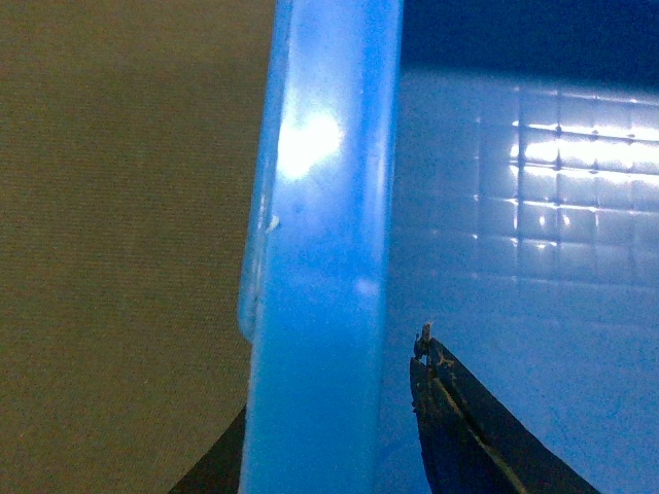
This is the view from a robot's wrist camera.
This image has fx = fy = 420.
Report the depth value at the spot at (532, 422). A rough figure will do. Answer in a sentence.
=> The spot at (532, 422) appears at a camera distance of 20 centimeters.
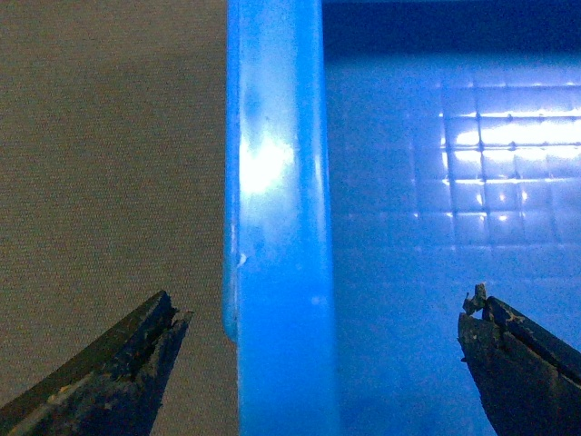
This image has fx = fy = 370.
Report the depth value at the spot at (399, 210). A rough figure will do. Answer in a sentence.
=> The spot at (399, 210) appears at a camera distance of 22 centimeters.
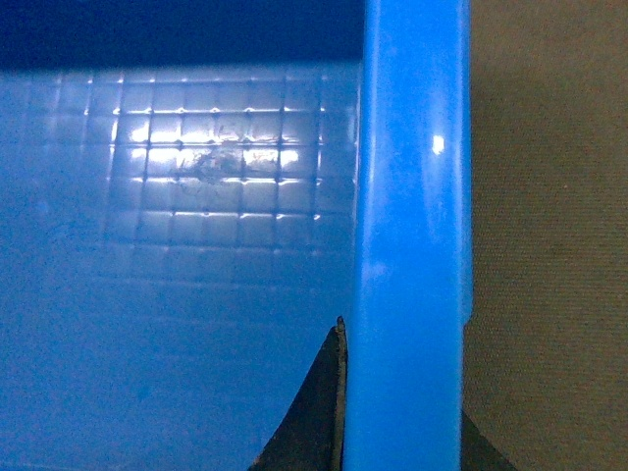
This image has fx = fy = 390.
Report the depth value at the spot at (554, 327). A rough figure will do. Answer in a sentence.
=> The spot at (554, 327) appears at a camera distance of 22 centimeters.
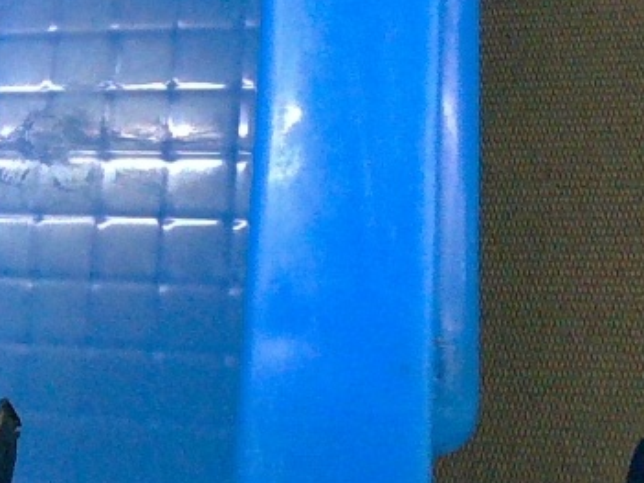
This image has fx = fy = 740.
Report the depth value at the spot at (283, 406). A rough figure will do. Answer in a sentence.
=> The spot at (283, 406) appears at a camera distance of 7 centimeters.
